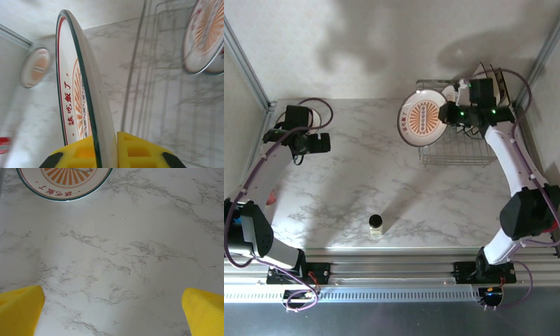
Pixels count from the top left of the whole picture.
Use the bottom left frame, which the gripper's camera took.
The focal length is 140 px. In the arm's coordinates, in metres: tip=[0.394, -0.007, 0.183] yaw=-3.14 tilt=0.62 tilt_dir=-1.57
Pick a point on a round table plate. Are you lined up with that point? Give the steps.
Round table plate: at (64, 182)
Where the gripper would land if lowered vertically: (113, 276)
Error right in the image: about -0.101 m
Error up in the image: about 0.190 m
Image right, in the arm's axes = (cos(yaw), sin(yaw)) = (cos(-3.14), sin(-3.14)) = (-1.000, -0.002)
Image up, in the arm's axes = (-sin(yaw), cos(yaw)) = (0.002, -1.000)
Move = error right * image right + error up * image up = -0.101 * (-1.000, -0.002) + 0.190 * (0.002, -1.000) = (0.101, -0.190) m
New position = tip + move = (0.394, -0.007) + (0.101, -0.190) = (0.495, -0.197) m
Distance to move = sqrt(0.101^2 + (-0.190)^2) = 0.215 m
Lined up (within 0.02 m)? 0.215 >= 0.02, so no
